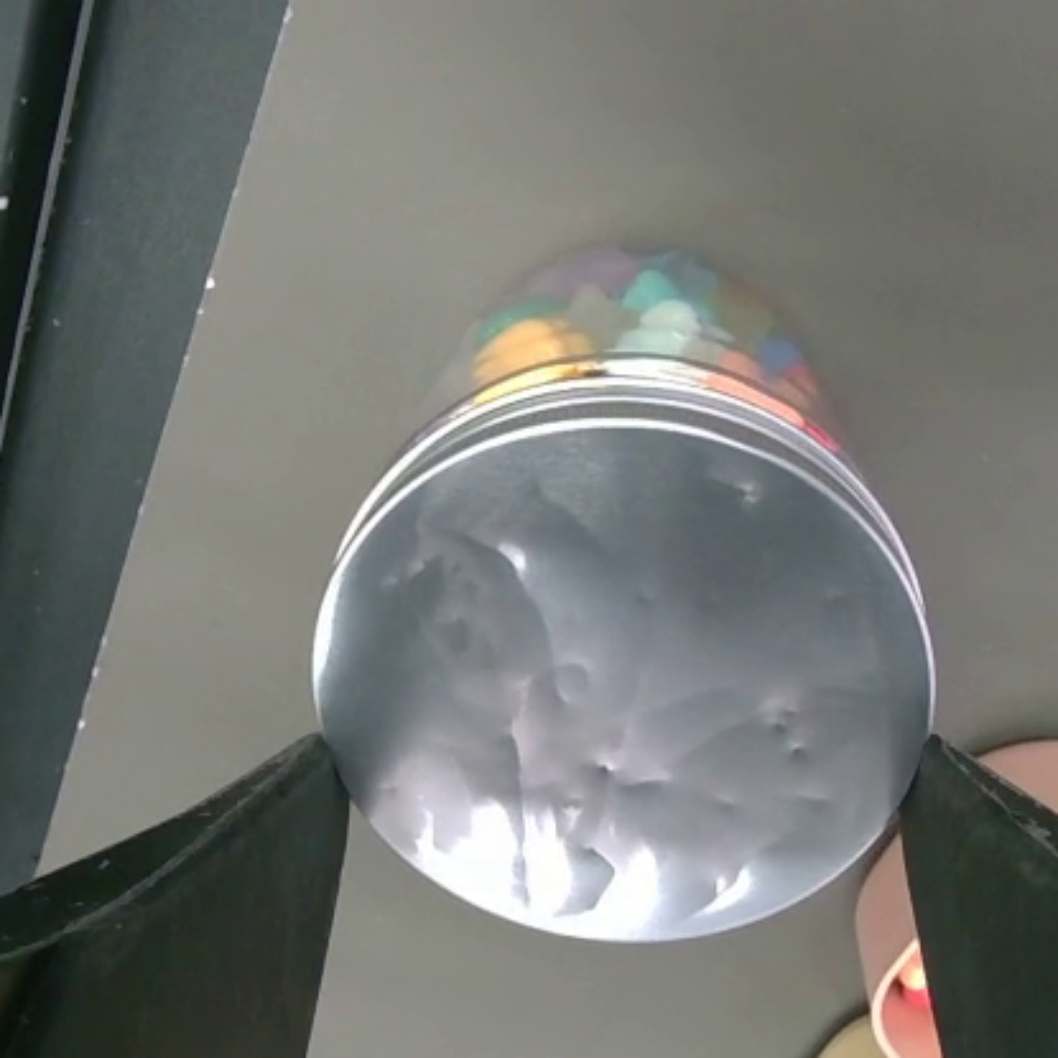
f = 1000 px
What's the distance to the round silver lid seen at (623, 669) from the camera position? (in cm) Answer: Around 12.7 centimeters.
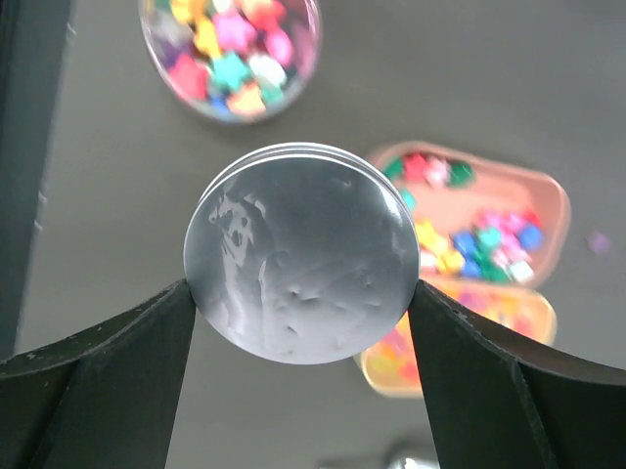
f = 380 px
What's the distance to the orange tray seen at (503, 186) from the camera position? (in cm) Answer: Around 34.2 centimeters.
